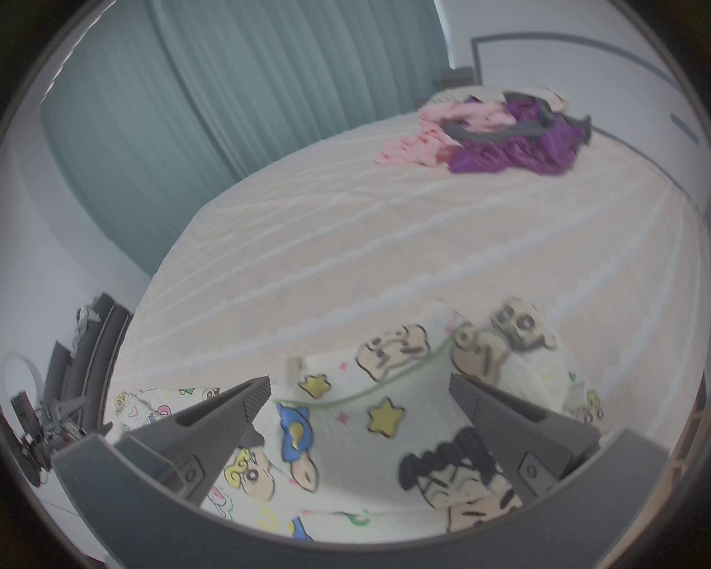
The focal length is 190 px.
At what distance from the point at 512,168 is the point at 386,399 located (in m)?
0.399

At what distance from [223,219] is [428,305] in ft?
2.160

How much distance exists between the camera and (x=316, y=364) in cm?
14.6

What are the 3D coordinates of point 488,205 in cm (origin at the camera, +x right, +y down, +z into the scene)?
(17.1, -10.2, 20.6)

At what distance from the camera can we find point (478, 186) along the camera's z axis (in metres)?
0.235

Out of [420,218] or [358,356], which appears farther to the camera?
[420,218]

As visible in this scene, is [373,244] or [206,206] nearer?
[373,244]

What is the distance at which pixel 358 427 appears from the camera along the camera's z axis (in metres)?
0.106

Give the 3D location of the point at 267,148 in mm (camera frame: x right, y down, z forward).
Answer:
(-614, -948, 1085)

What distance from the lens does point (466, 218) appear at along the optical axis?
0.203 meters

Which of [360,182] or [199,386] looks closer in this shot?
[199,386]

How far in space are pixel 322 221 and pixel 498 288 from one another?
0.255 meters

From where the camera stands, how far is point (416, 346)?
0.414ft

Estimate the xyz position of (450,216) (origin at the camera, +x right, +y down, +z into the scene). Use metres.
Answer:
(0.117, -0.084, 0.213)

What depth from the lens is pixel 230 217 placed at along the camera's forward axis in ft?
1.680

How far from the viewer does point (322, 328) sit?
0.564ft

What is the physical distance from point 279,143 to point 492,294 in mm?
1507

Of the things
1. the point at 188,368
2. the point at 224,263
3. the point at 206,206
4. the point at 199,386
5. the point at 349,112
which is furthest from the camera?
the point at 349,112

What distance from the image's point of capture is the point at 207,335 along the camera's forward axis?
8.68 inches

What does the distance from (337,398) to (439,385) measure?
0.069 metres

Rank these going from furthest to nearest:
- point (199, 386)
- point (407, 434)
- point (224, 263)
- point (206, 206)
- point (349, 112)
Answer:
point (349, 112) → point (206, 206) → point (224, 263) → point (199, 386) → point (407, 434)

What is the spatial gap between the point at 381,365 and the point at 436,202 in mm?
221

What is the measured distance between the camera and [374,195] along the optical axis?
11.57 inches
